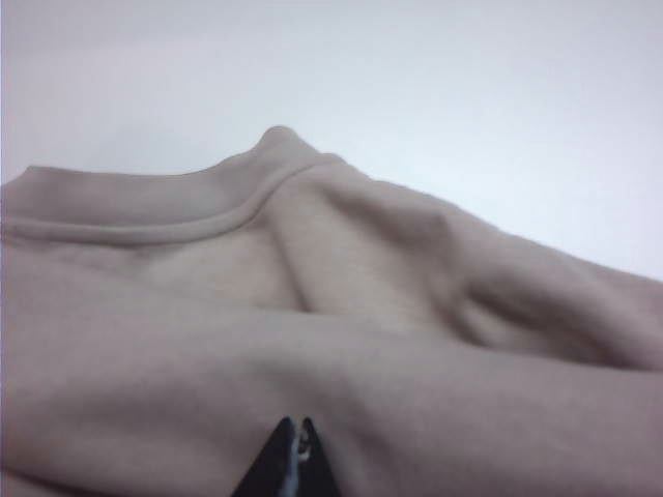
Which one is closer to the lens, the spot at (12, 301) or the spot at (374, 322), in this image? spot at (374, 322)
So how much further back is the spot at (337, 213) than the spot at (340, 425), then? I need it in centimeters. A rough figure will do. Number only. 4
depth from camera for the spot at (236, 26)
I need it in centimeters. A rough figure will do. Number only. 21
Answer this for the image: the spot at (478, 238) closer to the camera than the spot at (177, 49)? yes
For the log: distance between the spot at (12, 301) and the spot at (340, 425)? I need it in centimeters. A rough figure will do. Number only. 12
